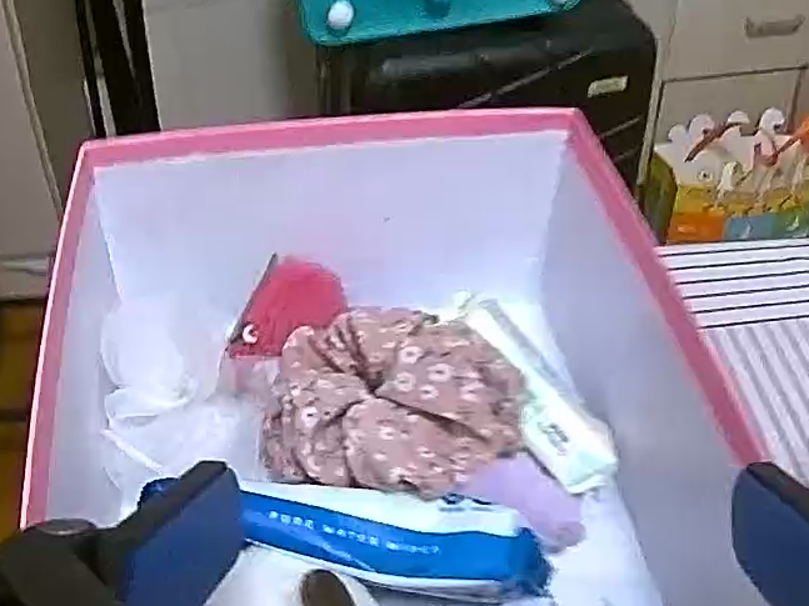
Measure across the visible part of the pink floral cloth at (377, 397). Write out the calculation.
Real size ≈ 8.4 cm
Edges: (275, 385), (518, 414)
Apparent size = √((518 - 275)² + (414 - 385)²) = 245 px
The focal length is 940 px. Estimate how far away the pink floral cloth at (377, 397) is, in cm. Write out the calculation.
Distance from the camera = focal length × real size / apparent size = 940 × 8.4 / 245 = 32.2 cm
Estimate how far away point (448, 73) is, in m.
0.926
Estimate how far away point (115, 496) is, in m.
0.322
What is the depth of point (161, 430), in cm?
32.1
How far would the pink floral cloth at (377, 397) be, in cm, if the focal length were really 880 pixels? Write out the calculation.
Distance from the camera = focal length × real size / apparent size = 880 × 8.4 / 245 = 30.2 cm
